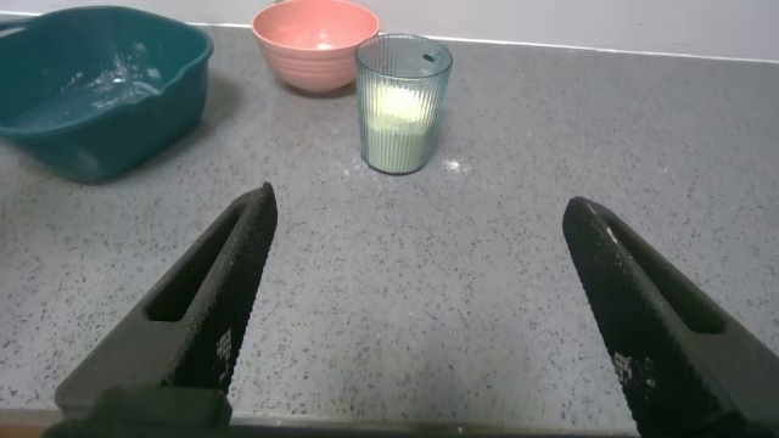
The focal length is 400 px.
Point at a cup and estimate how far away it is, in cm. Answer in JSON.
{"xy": [402, 104], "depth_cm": 32.9}
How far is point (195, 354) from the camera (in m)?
0.070
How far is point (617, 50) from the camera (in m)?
0.622
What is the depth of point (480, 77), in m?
0.540
